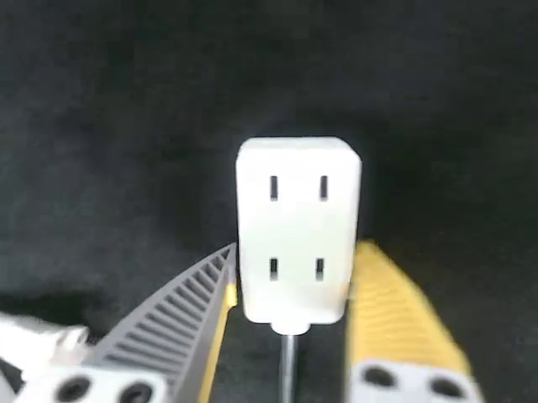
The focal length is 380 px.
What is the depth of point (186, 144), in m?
0.11
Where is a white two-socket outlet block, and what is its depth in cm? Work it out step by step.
Position in the image: (298, 184)
Edge pixels: (239, 235), (356, 235)
Size in pixels = 356 - 239 = 117 px
Actual size ≈ 3.1 cm
Depth = focal length · actual size / size in pixels = 380 · 3.1 / 117 = 10.1 cm
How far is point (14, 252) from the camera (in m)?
0.13
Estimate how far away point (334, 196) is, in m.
0.10
